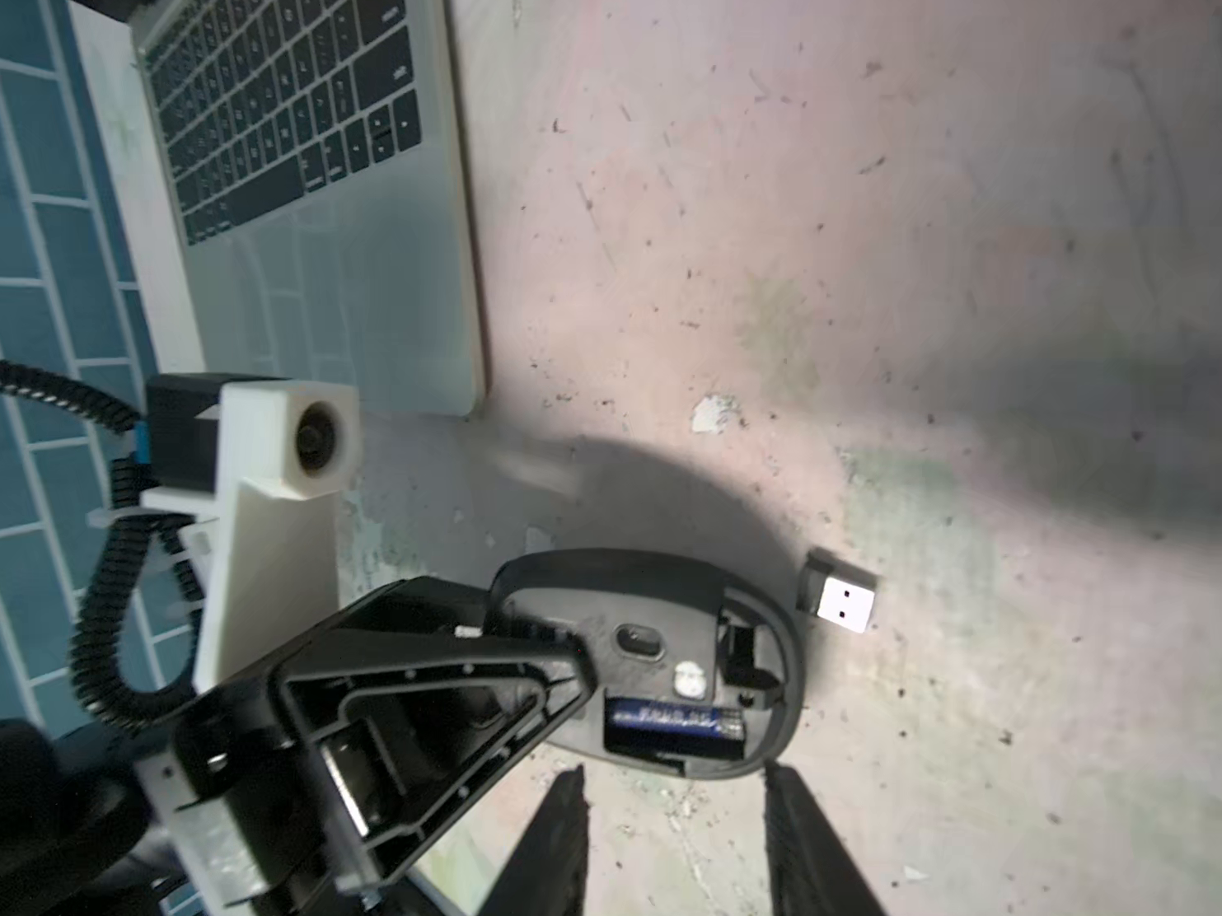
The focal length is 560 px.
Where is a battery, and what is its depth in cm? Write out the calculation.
Location: (673, 722)
Endpoints: (607, 711), (744, 726)
Size in the image = √((744 − 607)² + (726 − 711)²) = 138 px
Actual size ≈ 4.0 cm
Distance from the camera = focal length × actual size ÷ size in the image = 560 × 4.0 ÷ 138 = 16.2 cm
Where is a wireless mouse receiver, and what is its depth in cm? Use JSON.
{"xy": [838, 599], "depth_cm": 15.6}
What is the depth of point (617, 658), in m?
0.159
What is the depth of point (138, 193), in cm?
44.7
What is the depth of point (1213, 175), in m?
0.098
